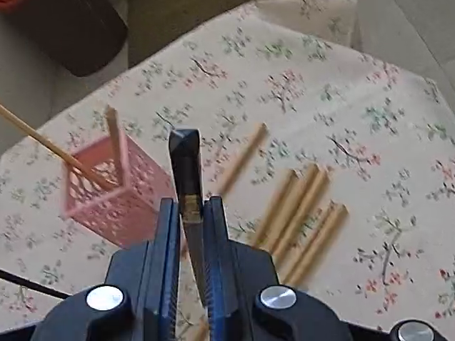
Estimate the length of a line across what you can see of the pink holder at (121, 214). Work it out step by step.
Physical size ≈ 9.2 cm
Opposite edges: (92, 230), (139, 146)
Size in the image = √((139 − 92)² + (230 − 146)²) = 96 px
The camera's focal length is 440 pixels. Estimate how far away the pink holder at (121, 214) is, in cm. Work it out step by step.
Distance from the camera = focal length × physical size / size in the image = 440 × 9.2 / 96 = 42.2 cm
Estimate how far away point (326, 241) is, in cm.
35.7
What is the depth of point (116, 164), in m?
0.384
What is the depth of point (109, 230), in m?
0.409
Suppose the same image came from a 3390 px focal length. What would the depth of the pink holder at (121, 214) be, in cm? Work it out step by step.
Distance from the camera = focal length × physical size / size in the image = 3390 × 9.2 / 96 = 324.9 cm
